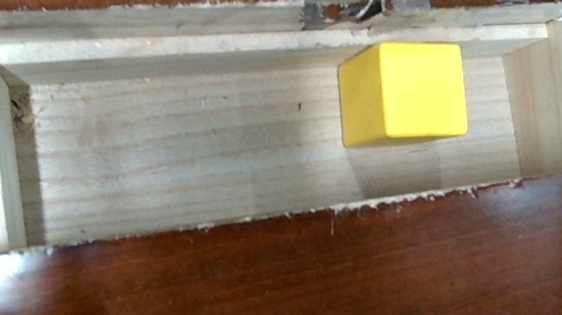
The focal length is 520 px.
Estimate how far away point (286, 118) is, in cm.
29.5
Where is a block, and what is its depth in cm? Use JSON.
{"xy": [401, 87], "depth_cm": 26.2}
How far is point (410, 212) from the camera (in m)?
0.217
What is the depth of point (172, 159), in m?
0.274
